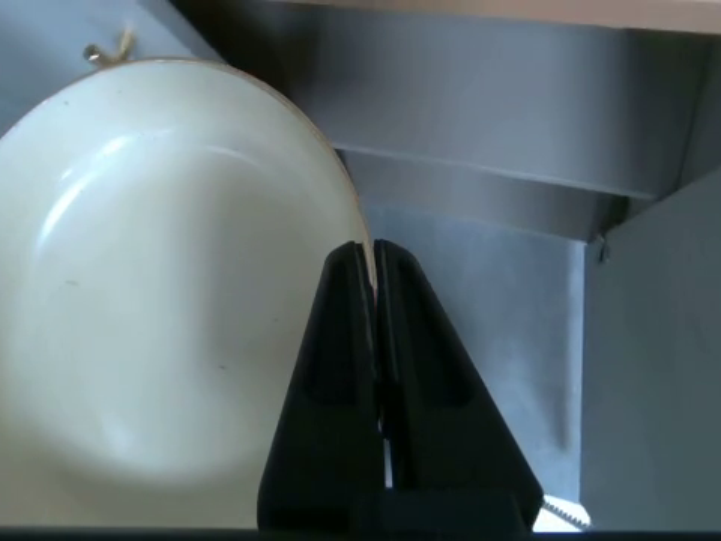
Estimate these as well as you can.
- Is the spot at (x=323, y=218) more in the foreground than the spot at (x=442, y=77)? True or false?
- true
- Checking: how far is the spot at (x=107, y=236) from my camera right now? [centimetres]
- 15.8 cm
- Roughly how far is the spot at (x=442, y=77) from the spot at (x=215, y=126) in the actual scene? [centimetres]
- 43.9 cm
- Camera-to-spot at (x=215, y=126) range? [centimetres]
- 14.7 cm
